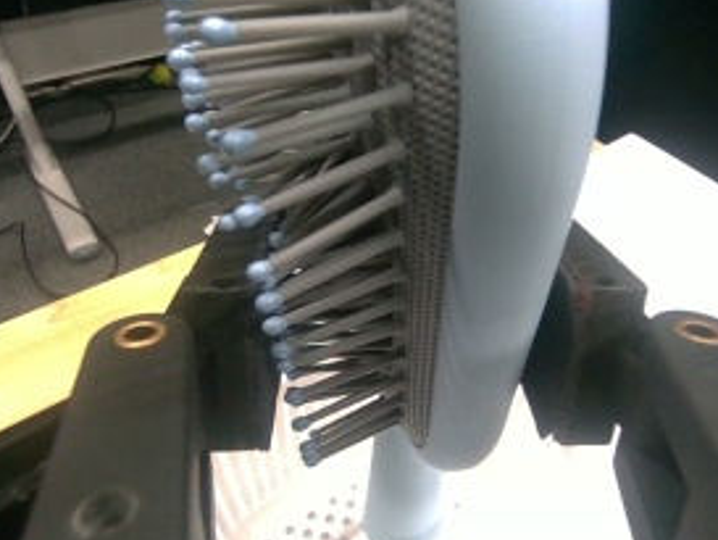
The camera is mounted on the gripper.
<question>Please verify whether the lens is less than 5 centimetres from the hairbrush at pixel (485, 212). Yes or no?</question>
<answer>No.</answer>
